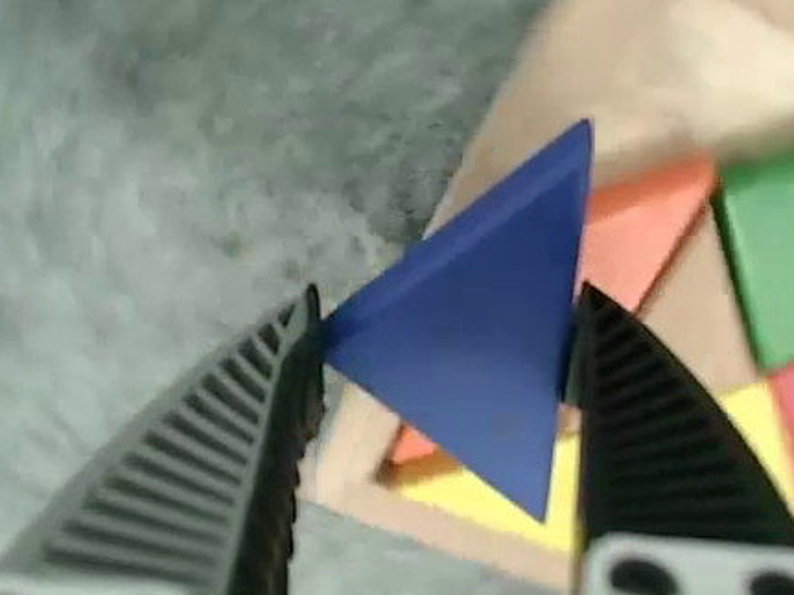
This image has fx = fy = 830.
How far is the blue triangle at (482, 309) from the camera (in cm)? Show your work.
Physical size ≈ 3.0 cm
Endpoints: (358, 293), (569, 321)
Size in pixels = √((569 - 358)² + (321 - 293)²) = 213 px
Depth = focal length · physical size / size in pixels = 830 · 3.0 / 213 = 11.7 cm
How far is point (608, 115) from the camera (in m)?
0.13
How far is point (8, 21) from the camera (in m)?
0.13
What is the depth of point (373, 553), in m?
0.17
